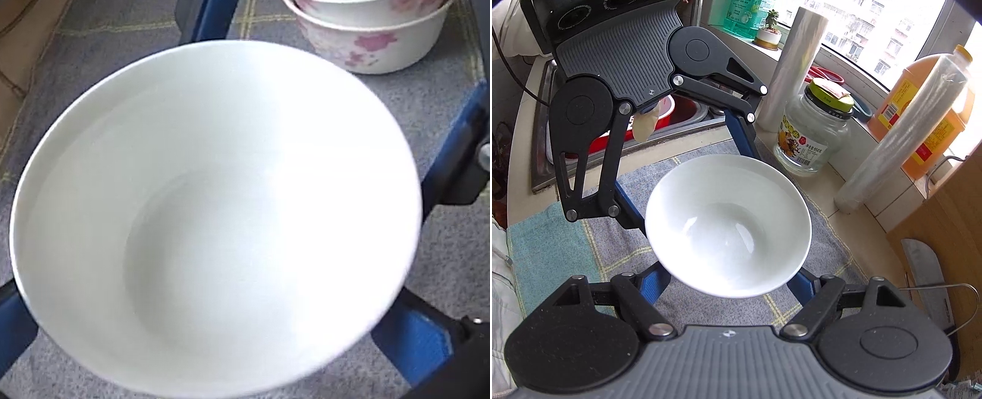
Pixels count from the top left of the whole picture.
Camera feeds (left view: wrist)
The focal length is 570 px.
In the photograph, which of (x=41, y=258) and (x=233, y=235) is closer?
(x=41, y=258)

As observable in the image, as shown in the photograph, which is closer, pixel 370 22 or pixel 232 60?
pixel 232 60

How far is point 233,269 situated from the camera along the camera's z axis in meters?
0.167

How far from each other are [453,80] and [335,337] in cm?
25.1

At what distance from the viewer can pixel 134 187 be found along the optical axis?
17.1 centimetres

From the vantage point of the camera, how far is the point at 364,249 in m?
0.145

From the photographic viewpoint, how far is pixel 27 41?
1.417ft

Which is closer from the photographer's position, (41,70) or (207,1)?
(207,1)

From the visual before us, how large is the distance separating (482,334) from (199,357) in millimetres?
73

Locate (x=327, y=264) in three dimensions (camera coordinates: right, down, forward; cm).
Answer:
(2.3, 1.8, 15.8)

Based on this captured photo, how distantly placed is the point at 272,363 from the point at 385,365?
12.7cm

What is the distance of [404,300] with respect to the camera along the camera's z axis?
12.9 cm

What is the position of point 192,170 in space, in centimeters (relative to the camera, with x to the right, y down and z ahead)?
(-1.6, -0.9, 17.6)

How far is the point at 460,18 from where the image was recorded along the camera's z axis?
35.9cm

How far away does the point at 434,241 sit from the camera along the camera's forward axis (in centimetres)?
27.0

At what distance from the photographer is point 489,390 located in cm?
8.3

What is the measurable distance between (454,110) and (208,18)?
7.88 inches
